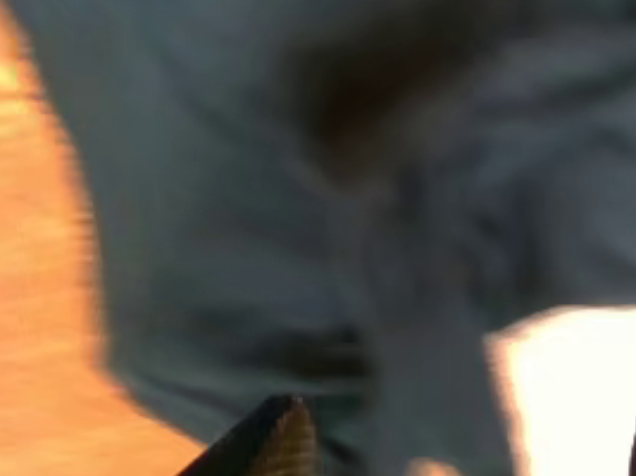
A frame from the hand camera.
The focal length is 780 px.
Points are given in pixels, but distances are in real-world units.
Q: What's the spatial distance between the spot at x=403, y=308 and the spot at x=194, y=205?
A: 3.0 inches
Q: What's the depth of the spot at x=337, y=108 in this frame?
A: 9.3 inches
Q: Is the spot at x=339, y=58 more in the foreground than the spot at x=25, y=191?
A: yes
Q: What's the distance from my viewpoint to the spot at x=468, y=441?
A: 11.0 inches
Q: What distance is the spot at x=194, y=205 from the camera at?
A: 10.3 inches
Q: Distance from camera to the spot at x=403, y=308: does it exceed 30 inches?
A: no
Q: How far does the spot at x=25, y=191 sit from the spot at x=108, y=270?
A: 1.4 inches
